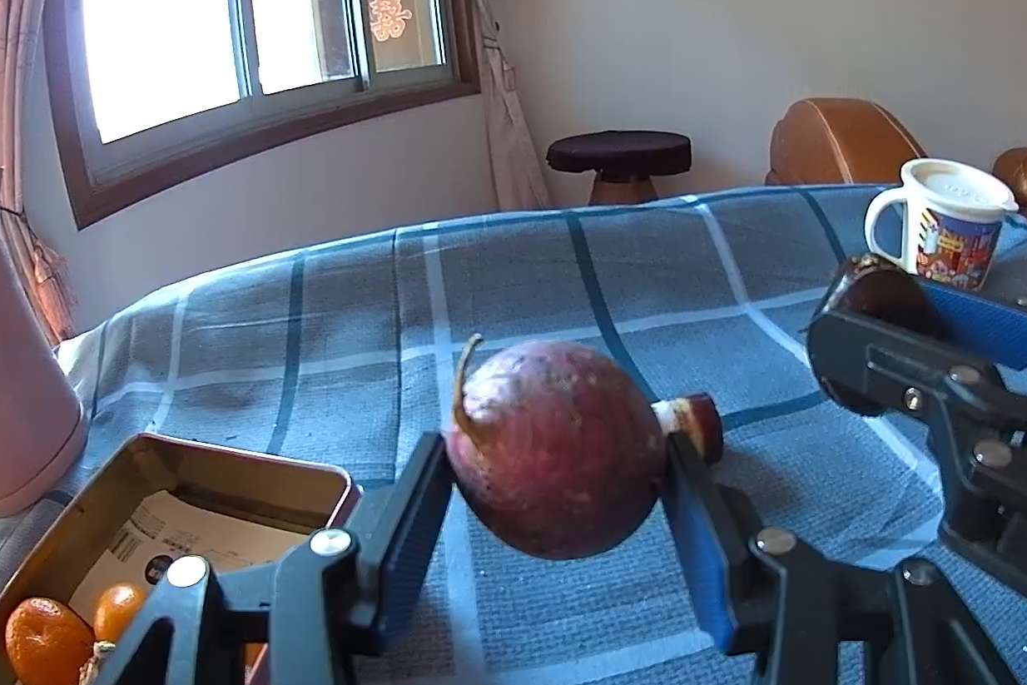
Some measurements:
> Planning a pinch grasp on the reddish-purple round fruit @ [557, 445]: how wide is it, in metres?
~0.046 m.
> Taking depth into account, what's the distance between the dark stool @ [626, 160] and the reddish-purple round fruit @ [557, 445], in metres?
~1.933 m.
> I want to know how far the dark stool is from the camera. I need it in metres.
~1.900 m.
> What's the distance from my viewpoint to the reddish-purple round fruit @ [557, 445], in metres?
~0.093 m.
